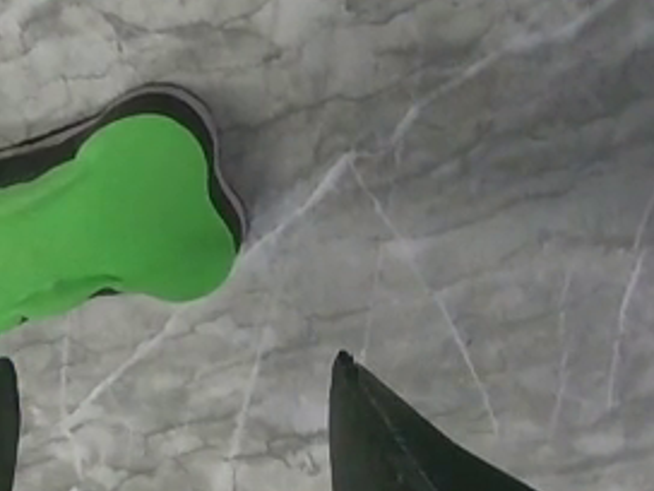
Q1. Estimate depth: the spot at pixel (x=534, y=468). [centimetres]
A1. 20.9 centimetres.

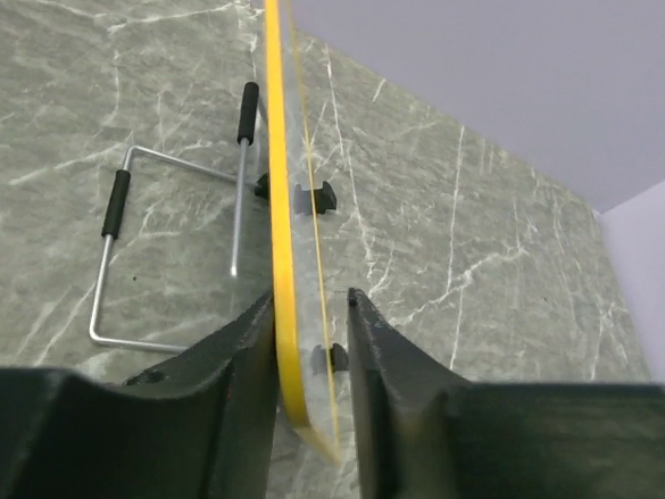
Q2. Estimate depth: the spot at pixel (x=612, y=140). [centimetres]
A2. 68.6 centimetres.

